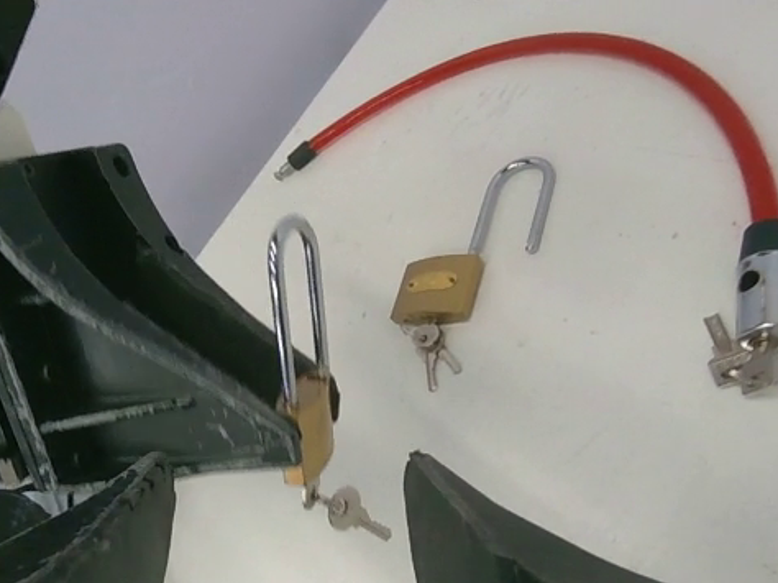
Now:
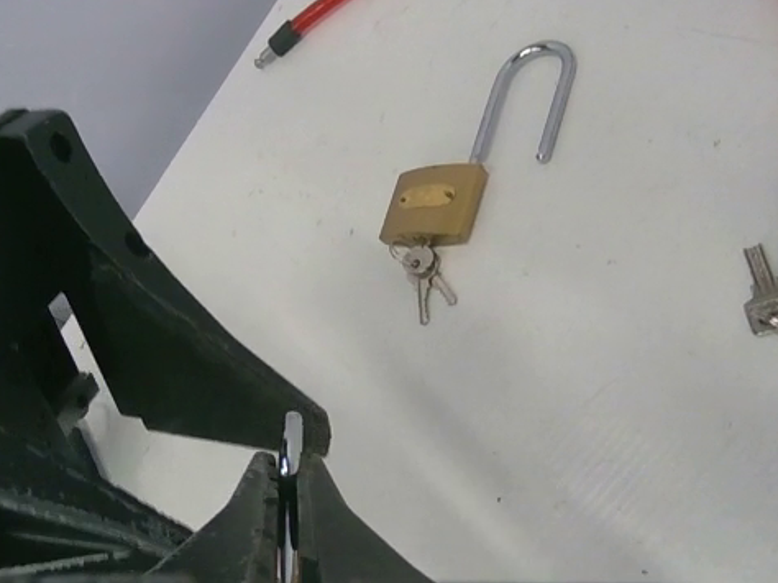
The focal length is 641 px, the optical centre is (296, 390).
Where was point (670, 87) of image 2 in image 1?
[634, 193]
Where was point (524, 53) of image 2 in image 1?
[511, 166]
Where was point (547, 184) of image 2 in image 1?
[536, 270]
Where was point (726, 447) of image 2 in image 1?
[702, 481]
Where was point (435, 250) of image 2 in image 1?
[441, 327]
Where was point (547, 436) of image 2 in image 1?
[547, 480]
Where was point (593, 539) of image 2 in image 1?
hidden
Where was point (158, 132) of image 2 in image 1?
[183, 234]
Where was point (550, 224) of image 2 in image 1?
[540, 302]
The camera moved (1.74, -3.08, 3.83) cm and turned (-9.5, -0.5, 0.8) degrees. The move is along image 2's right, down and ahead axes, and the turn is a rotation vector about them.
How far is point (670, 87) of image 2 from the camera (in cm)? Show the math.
Same point in image 1: (634, 193)
Lens distortion: small
With the camera's turn undone = (634, 193) rotated by (9.5, 0.5, -0.8) degrees = (661, 63)
Shift in y = 63 - 87 = -24 px
Pixels from centre = 63 - 390 = -327 px
Depth = (focal length * move down - pixels from centre * move ahead) / shift = (641 * (-3.08) - (-327) * 3.83) / (-24) = (-1974.28 - (-1252.41)) / (-24) = -721.87 / (-24) = 30.1 cm
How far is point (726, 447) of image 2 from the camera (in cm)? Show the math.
Same point in image 1: (702, 481)
Lens distortion: small
With the camera's turn undone = (702, 481) rotated by (9.5, 0.5, -0.8) degrees = (707, 369)
Shift in y = 369 - 447 = -78 px
Pixels from centre = 369 - 390 = -21 px
Depth = (focal length * move down - pixels from centre * move ahead) / shift = (641 * (-3.08) - (-21) * 3.83) / (-78) = (-1974.28 - (-80.43)) / (-78) = -1893.85 / (-78) = 24.3 cm
